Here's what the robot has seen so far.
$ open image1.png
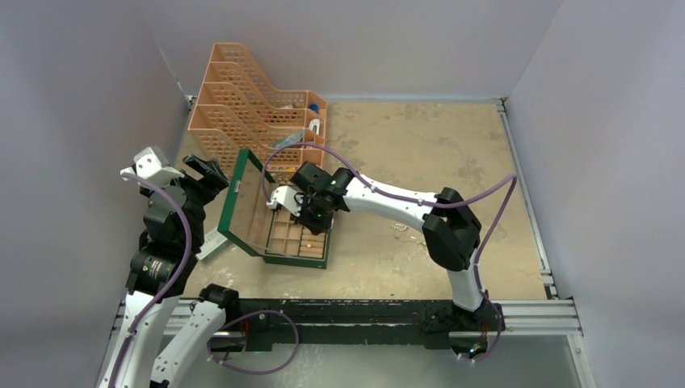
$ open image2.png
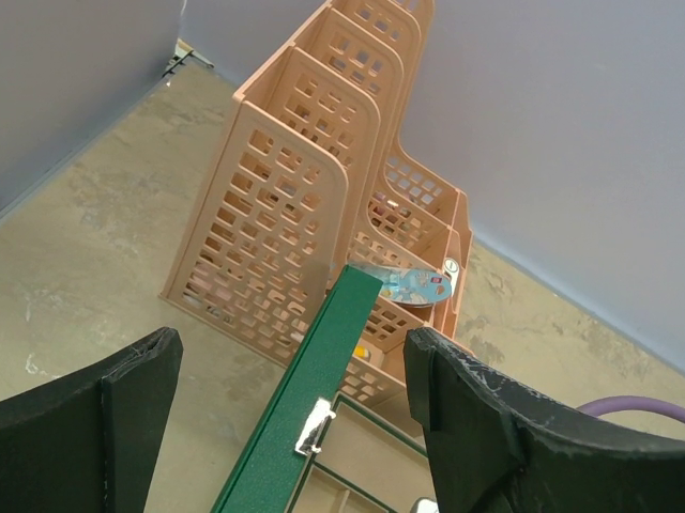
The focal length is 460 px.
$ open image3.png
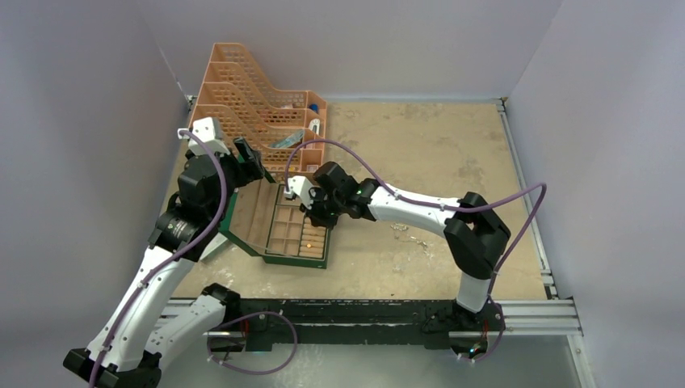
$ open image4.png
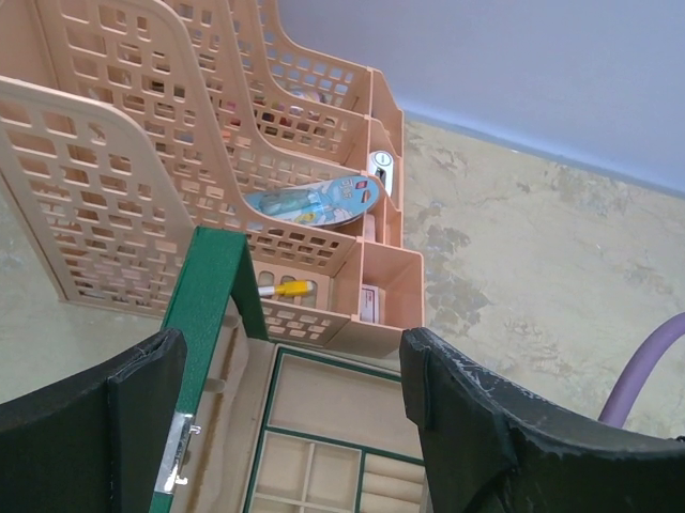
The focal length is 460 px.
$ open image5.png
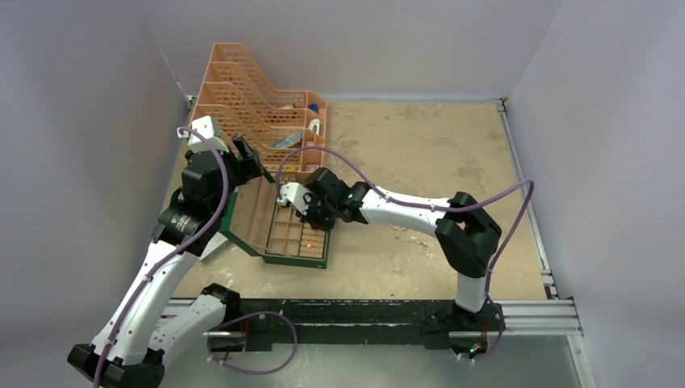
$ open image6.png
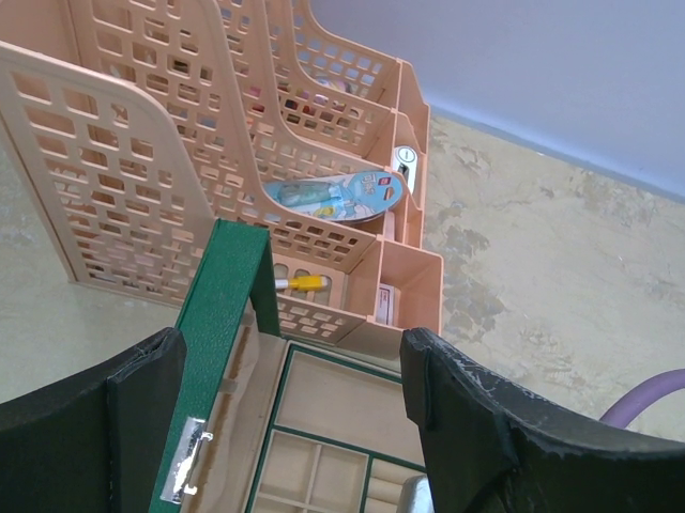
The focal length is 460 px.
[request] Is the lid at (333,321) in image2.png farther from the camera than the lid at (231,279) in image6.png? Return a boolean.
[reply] True
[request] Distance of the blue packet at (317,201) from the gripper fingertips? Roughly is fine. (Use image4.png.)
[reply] 13 inches
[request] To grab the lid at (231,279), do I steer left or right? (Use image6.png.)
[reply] Left
